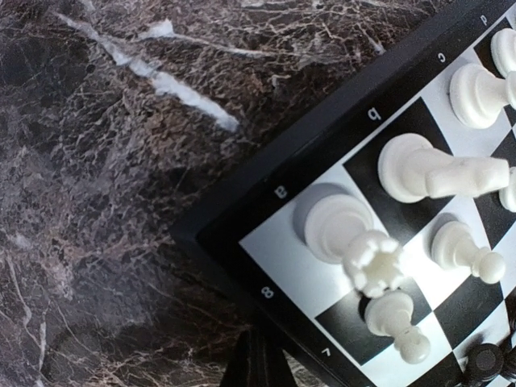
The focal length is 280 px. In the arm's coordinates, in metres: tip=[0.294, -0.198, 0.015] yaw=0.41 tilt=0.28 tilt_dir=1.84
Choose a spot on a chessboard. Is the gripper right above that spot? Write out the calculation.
Chessboard: at (307, 296)
Where the gripper would land: (257, 338)
Offset right in the image ≈ 0.014 m
Offset up in the image ≈ 0.028 m
Image right, in the arm's axes = (cos(yaw), sin(yaw)) = (cos(0.41), sin(0.41)) = (0.917, 0.399)
Image up, in the arm's axes = (-sin(yaw), cos(yaw)) = (-0.399, 0.917)
Move = offset right × image right + offset up × image up = 0.014 × (0.917, 0.399) + 0.028 × (-0.399, 0.917) = (0.002, 0.031) m
New position = tip + move = (0.294, -0.198) + (0.002, 0.031) = (0.296, -0.167) m
Length of the move = √(0.002² + 0.031²) = 0.031 m
Lined up (within 0.02 m)? 0.031 ≥ 0.02, so no
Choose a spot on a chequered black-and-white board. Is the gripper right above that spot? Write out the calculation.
Chequered black-and-white board: at (461, 312)
Where the gripper would land: (257, 338)
Offset right in the image ≈ 0.076 m
Offset up in the image ≈ 0.012 m
Image right, in the arm's axes = (cos(yaw), sin(yaw)) = (cos(0.41), sin(0.41)) = (0.917, 0.399)
Image up, in the arm's axes = (-sin(yaw), cos(yaw)) = (-0.399, 0.917)
Move = offset right × image right + offset up × image up = 0.076 × (0.917, 0.399) + 0.012 × (-0.399, 0.917) = (0.065, 0.041) m
New position = tip + move = (0.294, -0.198) + (0.065, 0.041) = (0.359, -0.157) m
Length of the move = √(0.065² + 0.041²) = 0.077 m
Lined up (within 0.02 m)? 0.077 ≥ 0.02, so no
